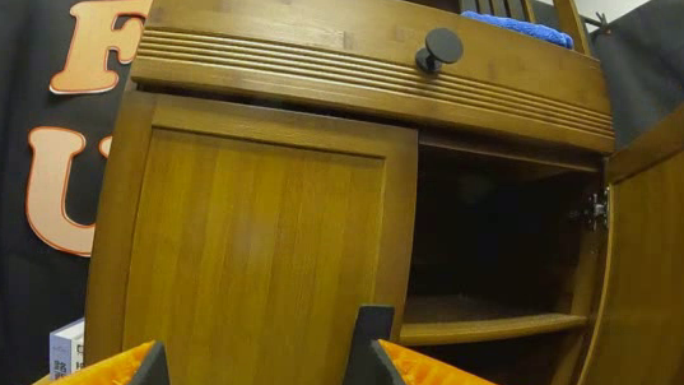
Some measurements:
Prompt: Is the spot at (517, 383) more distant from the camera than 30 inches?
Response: No.

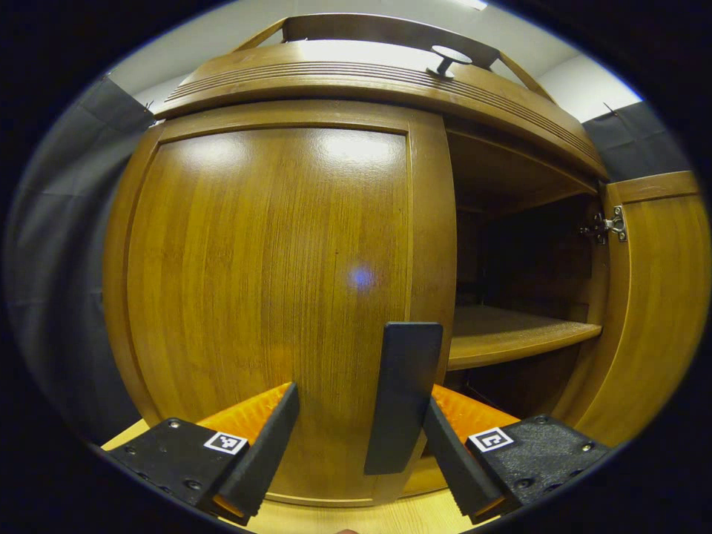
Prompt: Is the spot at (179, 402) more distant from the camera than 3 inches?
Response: Yes.

